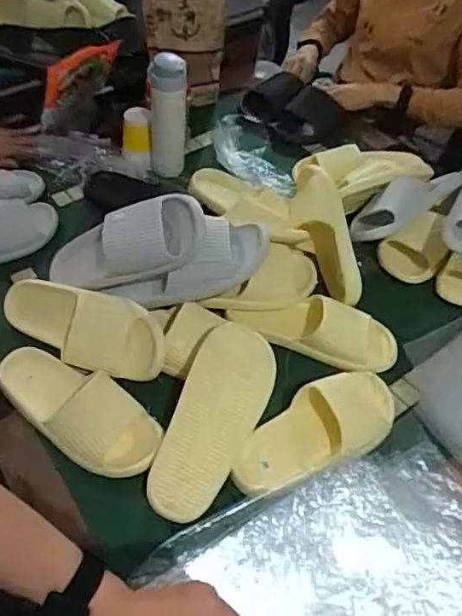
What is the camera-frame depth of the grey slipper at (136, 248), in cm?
80.3
